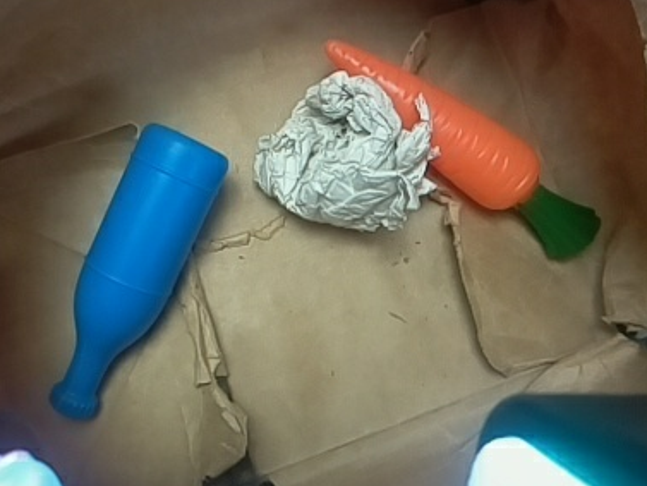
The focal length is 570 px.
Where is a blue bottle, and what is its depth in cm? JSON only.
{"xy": [172, 181], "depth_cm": 19.6}
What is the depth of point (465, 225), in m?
0.227
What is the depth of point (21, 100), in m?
0.219
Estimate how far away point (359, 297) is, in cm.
23.1
